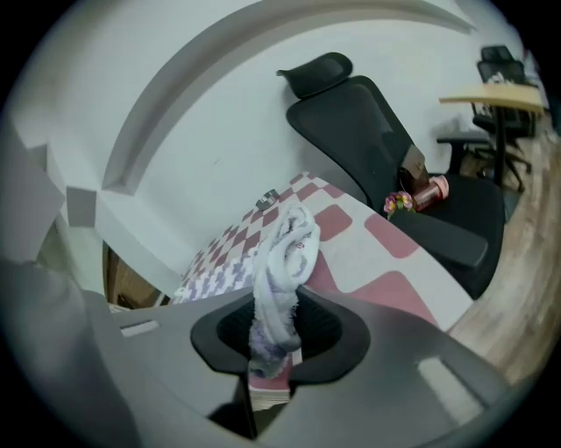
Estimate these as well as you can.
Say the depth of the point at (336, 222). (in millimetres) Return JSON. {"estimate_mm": 211}
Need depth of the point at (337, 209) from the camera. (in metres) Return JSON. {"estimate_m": 0.23}
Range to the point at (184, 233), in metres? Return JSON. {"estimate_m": 0.71}
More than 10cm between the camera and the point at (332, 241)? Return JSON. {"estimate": true}
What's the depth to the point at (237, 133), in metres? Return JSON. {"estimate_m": 0.50}
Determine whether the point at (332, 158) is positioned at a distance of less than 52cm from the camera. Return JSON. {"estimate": true}
